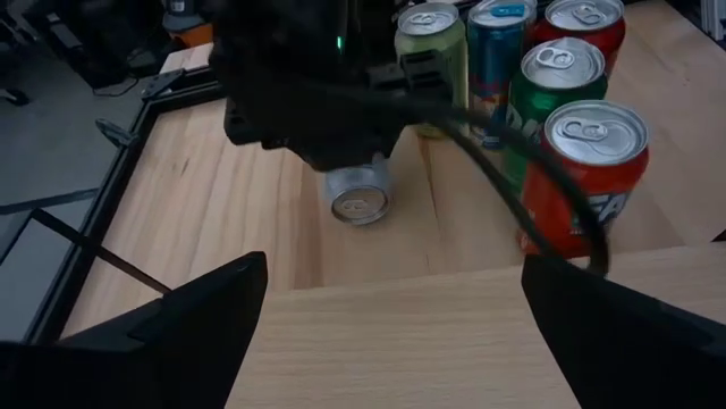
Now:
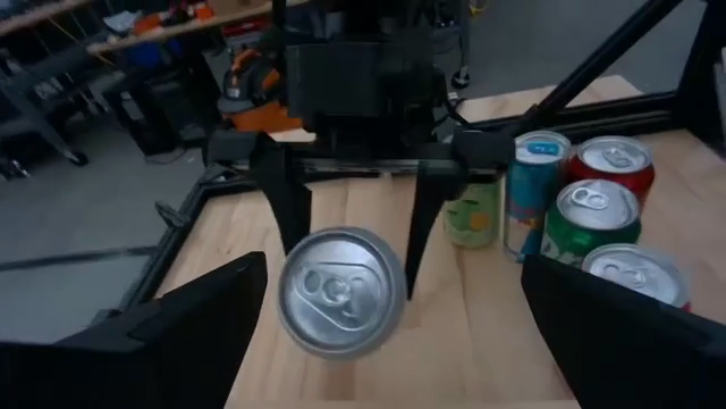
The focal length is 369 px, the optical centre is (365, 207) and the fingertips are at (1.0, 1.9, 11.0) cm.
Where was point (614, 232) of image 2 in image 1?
[579, 89]
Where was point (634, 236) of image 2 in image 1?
[600, 92]
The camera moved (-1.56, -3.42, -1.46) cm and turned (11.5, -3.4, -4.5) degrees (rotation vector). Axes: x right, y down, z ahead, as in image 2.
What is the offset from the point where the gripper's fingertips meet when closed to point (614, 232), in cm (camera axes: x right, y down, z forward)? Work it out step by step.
In image 1: (579, 89)
Lens distortion: small
Corrected for the turn = (579, 89) rotated by (-11.5, 3.4, 4.5) degrees = (606, 181)
Shift in y = 181 - 232 = -51 px
Pixels from centre = 181 - 207 = -26 px
Depth = (focal length * move down - pixels from centre * move ahead) / shift = (369 * (-3.42) - (-26) * (-1.46)) / (-51) = (-1261.98 - 37.96) / (-51) = -1299.94 / (-51) = 25.5 cm
Right of the camera: about 17.4 cm
Down from the camera: about 1.7 cm
From the fingertips = (right, down, depth) - fingertips = (17.4, 1.7, 25.5) - (1.0, 1.9, 11.0) = (16.4, -0.2, 14.5) cm
Between the fingers? no
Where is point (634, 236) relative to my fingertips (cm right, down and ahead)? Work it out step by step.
In image 1: (600, 92)
Lens distortion: small
Corrected for the turn = (600, 92) rotated by (-11.5, 3.4, 4.5) degrees = (628, 186)
Shift in y = 186 - 236 = -50 px
Pixels from centre = 186 - 207 = -21 px
Depth = (focal length * move down - pixels from centre * move ahead) / shift = (369 * (-3.42) - (-21) * (-1.46)) / (-50) = (-1261.98 - 30.66) / (-50) = -1292.64 / (-50) = 25.9 cm
Right of the camera: about 19.2 cm
Down from the camera: about 2.1 cm
From the fingertips = (right, down, depth) - fingertips = (19.2, 2.1, 25.9) - (1.0, 1.9, 11.0) = (18.2, 0.2, 14.9) cm
Between the fingers? no
